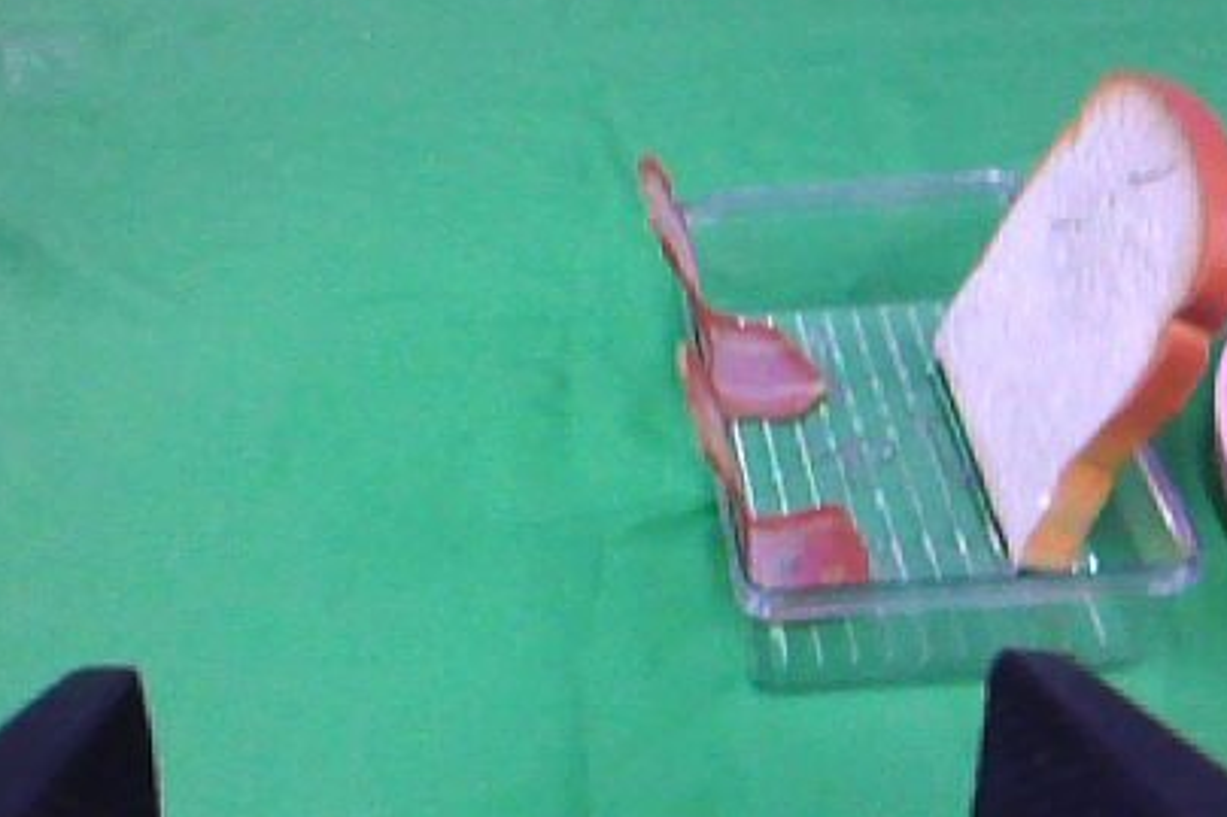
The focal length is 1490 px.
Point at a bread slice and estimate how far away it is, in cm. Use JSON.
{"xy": [1073, 338], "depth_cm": 46.7}
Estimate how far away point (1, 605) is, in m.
0.492
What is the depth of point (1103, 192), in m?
0.462
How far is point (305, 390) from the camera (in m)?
0.561
